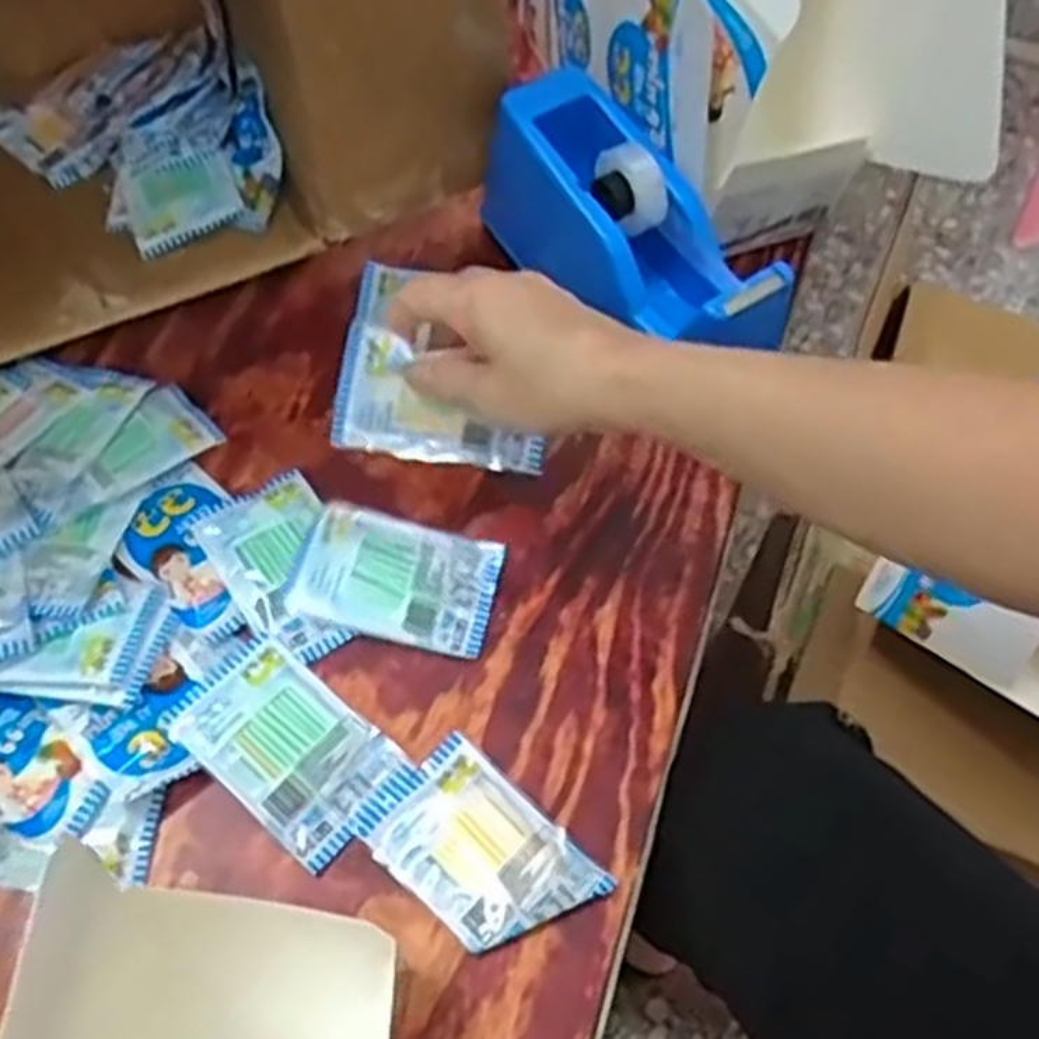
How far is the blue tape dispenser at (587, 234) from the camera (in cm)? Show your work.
Edges: (508, 93), (777, 348)
Real span ≈ 20.9 cm
Apparent span = √((777 − 508)² + (348 − 93)²) = 371 px
Focal length ≈ 1080 px
Depth = focal length × real span / apparent span = 1080 × 20.9 / 371 = 60.8 cm
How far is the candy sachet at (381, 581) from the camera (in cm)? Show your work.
Edges: (301, 554), (493, 606)
Real span ≈ 10.1 cm
Apparent span = √((493 − 301)² + (606 − 554)²) = 199 px
Depth = focal length × real span / apparent span = 1080 × 10.1 / 199 = 54.8 cm
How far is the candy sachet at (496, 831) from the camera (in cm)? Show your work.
Edges: (391, 771), (546, 922)
Real span ≈ 9.7 cm
Apparent span = √((546 − 391)² + (922 − 771)²) = 216 px
Depth = focal length × real span / apparent span = 1080 × 9.7 / 216 = 48.5 cm
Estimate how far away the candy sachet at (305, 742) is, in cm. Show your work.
Edges: (198, 690), (356, 835)
Real span ≈ 9.9 cm
Apparent span = √((356 − 198)² + (835 − 690)²) = 214 px
Depth = focal length × real span / apparent span = 1080 × 9.9 / 214 = 50.0 cm
